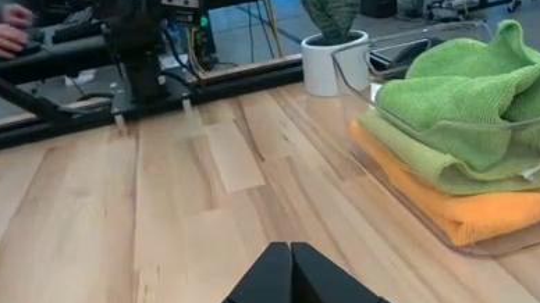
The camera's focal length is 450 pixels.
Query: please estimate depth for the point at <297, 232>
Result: 38.6 cm.
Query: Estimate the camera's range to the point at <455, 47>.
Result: 42.0 cm.
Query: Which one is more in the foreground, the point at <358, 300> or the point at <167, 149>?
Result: The point at <358, 300>.
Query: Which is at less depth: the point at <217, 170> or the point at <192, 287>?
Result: The point at <192, 287>.
